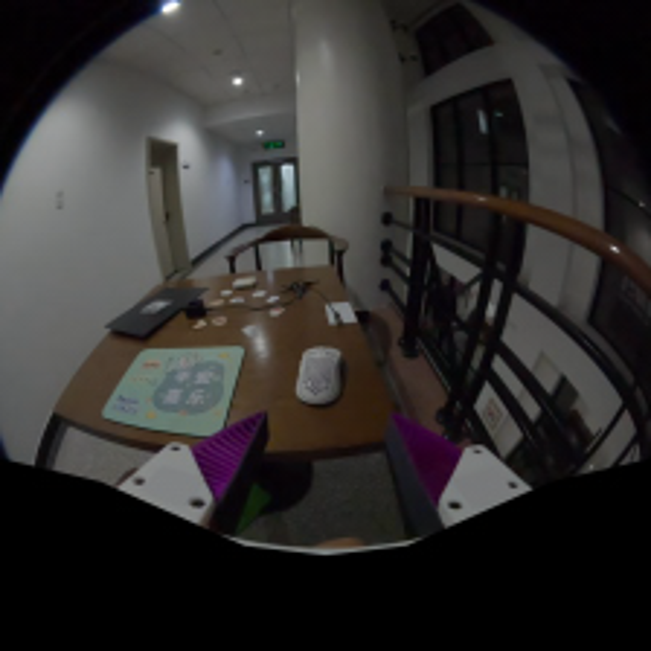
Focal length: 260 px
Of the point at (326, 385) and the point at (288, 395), the point at (326, 385) is higher.
